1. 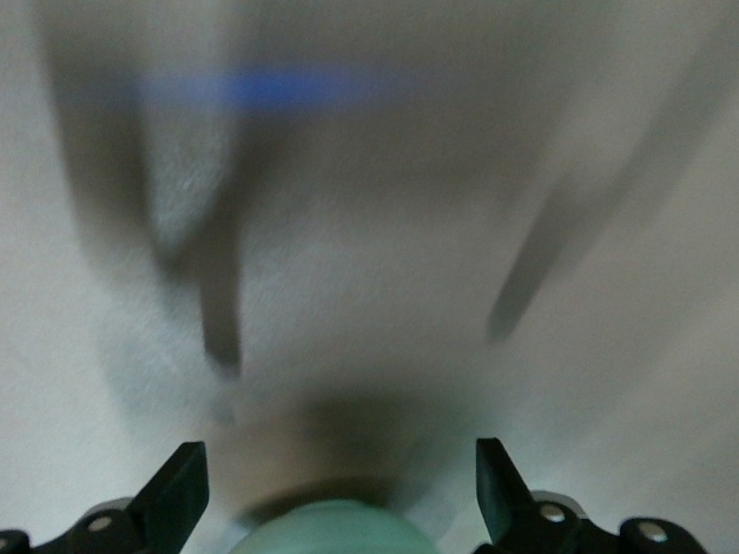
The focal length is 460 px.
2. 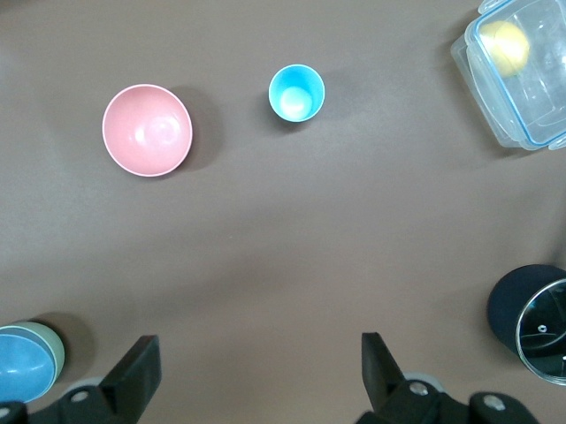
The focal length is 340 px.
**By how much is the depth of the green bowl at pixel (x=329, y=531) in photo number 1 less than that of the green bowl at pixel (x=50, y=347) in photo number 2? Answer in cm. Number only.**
35.7

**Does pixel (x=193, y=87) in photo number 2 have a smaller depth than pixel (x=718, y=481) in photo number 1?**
no

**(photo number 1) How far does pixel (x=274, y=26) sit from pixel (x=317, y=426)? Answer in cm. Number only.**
14.8

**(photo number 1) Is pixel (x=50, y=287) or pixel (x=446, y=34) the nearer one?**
pixel (x=446, y=34)

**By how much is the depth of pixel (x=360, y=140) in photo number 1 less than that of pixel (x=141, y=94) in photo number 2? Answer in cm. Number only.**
40.7

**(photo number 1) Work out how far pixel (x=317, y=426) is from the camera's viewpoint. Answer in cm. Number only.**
18.9

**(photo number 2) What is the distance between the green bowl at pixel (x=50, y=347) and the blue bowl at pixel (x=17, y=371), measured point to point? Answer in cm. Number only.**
9.3

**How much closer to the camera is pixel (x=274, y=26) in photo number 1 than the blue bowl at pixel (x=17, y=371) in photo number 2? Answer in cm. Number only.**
48.7

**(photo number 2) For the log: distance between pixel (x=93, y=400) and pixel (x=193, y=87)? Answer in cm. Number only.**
52.5

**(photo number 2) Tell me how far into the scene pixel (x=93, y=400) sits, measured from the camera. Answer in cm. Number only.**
10.1

